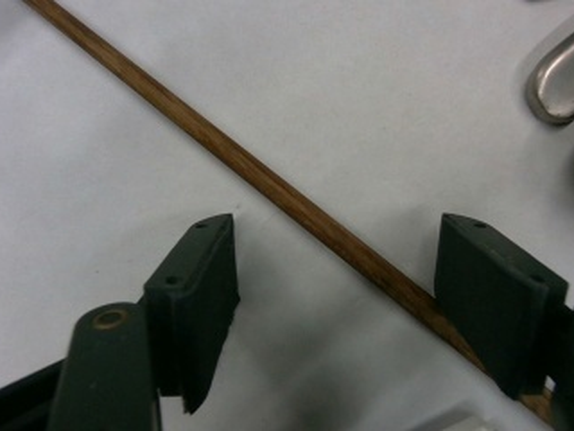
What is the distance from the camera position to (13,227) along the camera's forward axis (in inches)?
4.31

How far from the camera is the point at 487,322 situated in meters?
0.073

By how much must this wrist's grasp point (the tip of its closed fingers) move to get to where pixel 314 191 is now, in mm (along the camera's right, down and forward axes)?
(-7, -14, -4)

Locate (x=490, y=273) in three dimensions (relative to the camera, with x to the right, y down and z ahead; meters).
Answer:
(0.038, 0.011, 0.071)

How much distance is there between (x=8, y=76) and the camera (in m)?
0.110

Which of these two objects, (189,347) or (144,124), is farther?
(144,124)

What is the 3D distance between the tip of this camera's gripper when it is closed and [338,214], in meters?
0.009

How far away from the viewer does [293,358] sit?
4.24 inches

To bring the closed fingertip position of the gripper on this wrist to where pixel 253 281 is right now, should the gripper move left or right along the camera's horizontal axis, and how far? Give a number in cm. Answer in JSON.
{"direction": "left", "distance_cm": 2.4}

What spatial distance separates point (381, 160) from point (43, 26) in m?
0.101

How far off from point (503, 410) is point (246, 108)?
112mm

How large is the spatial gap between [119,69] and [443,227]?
95 mm

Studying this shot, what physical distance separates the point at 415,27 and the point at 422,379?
0.100m

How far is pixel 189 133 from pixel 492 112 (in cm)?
8.6

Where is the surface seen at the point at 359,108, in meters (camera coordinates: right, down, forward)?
(0.021, -0.030, 0.109)

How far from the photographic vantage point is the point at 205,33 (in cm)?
11.0

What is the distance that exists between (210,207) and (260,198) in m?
0.014

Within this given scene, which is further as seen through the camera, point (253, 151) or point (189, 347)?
point (253, 151)

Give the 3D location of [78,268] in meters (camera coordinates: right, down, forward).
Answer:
(-0.057, 0.014, 0.109)

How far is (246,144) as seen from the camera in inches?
4.29

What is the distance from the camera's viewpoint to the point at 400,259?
10.8 centimetres

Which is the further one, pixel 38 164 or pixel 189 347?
pixel 38 164

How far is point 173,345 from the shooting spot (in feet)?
0.209

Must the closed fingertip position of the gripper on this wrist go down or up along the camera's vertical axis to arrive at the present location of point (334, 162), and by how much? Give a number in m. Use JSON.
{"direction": "up", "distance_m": 0.022}

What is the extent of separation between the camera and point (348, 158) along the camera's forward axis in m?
0.109
